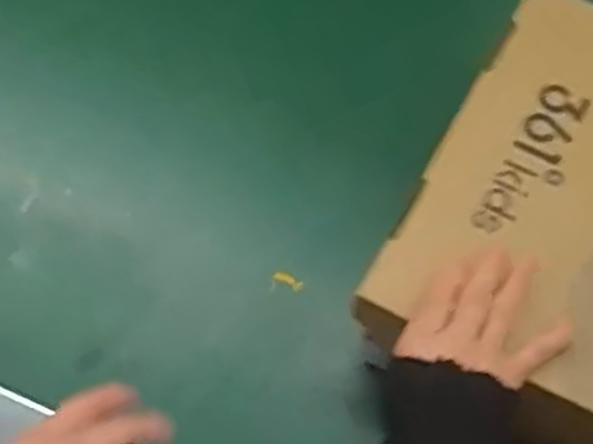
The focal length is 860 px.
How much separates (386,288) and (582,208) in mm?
142

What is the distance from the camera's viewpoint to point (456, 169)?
555 millimetres

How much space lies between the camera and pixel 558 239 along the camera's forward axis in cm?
53.5

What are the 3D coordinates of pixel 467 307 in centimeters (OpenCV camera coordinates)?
(10.0, 5.1, 49.5)

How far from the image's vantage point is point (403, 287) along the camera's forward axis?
51.2 cm

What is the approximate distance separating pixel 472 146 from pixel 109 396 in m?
0.28

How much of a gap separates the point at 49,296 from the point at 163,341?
0.10 meters

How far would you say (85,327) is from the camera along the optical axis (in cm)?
64.6

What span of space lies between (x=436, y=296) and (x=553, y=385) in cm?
8.6

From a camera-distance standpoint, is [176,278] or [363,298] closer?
[363,298]

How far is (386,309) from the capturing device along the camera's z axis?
0.51 m

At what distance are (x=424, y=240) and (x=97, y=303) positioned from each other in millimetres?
267

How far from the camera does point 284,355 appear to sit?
2.071 feet

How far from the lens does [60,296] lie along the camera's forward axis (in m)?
0.66

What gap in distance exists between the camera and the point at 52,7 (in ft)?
3.06

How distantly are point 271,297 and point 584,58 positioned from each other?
11.21 inches

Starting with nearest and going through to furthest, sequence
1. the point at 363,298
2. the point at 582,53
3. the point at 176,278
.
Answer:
the point at 363,298
the point at 582,53
the point at 176,278

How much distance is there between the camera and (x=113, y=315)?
652 millimetres

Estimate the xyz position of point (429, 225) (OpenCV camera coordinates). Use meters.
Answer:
(0.084, 0.003, 0.534)

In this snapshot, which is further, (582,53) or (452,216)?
(582,53)

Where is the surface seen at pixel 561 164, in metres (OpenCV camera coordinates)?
(0.175, -0.037, 0.561)

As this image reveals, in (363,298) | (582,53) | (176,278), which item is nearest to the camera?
(363,298)
